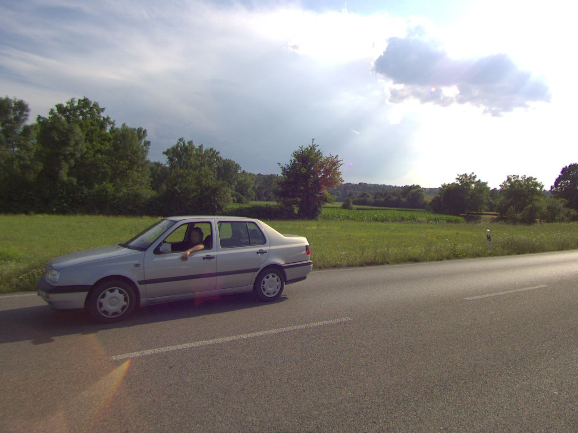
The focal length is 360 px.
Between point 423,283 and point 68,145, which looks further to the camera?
point 68,145

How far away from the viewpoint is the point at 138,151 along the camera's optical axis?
133 feet

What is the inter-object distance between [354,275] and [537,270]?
572cm

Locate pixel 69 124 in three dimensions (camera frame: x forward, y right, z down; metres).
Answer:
(36.43, -22.52, -9.05)

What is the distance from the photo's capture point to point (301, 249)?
649 centimetres

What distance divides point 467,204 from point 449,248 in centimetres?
6909

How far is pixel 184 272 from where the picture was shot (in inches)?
214

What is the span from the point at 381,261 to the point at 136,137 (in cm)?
3845

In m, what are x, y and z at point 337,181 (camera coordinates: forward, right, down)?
(42.04, 5.67, -3.95)

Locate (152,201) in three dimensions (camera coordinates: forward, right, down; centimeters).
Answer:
(3766, -1442, -149)

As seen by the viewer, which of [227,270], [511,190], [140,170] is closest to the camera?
[227,270]

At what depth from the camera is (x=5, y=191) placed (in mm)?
33221

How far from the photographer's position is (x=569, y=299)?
6.70 metres

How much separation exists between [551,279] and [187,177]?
3647 cm

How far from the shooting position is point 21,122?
38137 mm

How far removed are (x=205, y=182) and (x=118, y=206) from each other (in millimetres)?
9184

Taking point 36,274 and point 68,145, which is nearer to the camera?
point 36,274

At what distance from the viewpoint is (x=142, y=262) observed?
5063 mm

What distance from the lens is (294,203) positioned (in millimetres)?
42900

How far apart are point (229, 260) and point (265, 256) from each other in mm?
626

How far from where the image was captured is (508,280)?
27.3 ft

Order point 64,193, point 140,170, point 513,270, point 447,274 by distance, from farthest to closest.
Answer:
point 140,170 → point 64,193 → point 513,270 → point 447,274

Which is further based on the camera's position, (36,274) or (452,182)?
(452,182)
